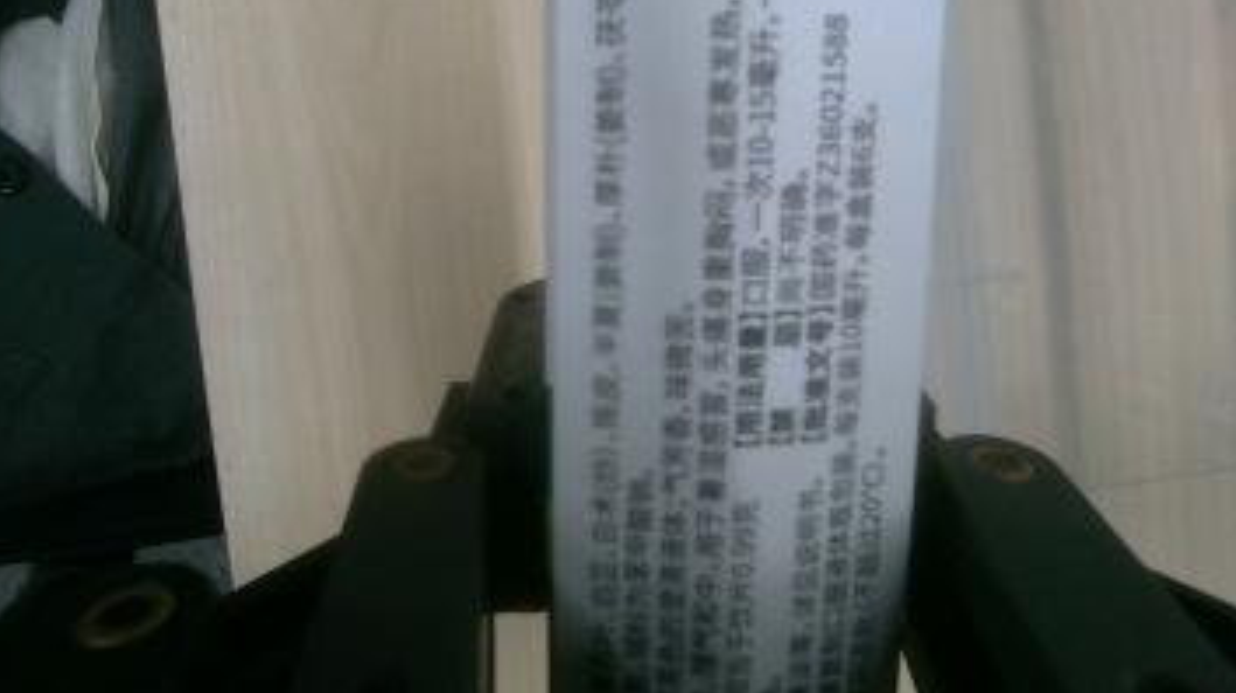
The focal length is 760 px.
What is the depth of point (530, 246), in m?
0.265
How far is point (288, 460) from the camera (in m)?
0.264
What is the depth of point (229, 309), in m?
0.258
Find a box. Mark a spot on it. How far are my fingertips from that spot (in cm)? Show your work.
Where the fingertips would meet: at (654, 331), depth ≈ 11.2 cm
Box: at (747, 131), depth ≈ 5.9 cm
Forward = object depth − fingertip depth = 5.9 − 11.2 = -5.3 cm
Right of the fingertips ≈ 0.3 cm
Down from the fingertips ≈ -1.9 cm
Straight-line distance = √(forward² + right² + down²) = √((-5.3)² + 0.3² + (-1.9)²) = 5.6 cm
